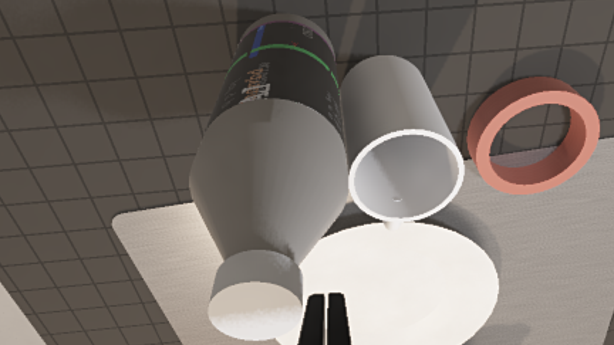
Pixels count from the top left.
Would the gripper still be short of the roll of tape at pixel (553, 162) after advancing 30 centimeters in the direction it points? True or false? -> False
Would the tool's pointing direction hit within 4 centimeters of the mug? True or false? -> False
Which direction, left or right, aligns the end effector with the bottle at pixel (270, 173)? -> left
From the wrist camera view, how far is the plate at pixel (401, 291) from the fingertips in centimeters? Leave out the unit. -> 33.6
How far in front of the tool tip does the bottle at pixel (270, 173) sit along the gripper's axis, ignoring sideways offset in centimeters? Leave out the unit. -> 4.1
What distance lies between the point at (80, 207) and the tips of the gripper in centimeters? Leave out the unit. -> 31.8
